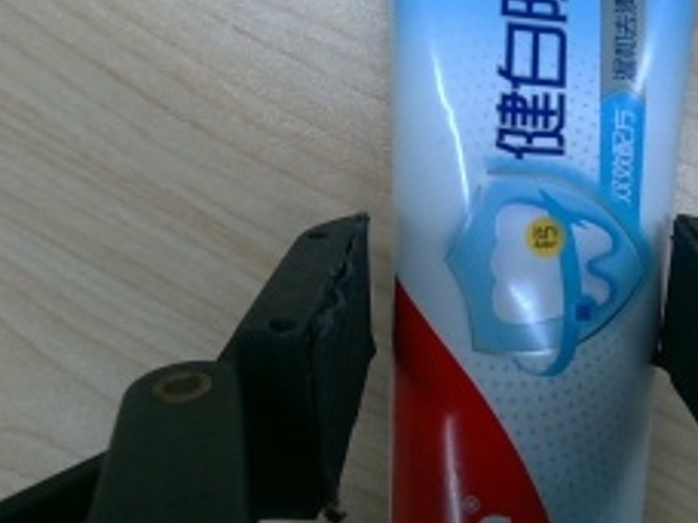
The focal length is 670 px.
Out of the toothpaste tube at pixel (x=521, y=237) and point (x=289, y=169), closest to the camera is the toothpaste tube at pixel (x=521, y=237).
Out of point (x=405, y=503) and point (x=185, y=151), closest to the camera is point (x=405, y=503).
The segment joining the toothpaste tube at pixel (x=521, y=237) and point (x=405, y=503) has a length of 3.6 cm.
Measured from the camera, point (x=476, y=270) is 7.9 cm away.
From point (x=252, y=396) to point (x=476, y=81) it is 4.6 cm.
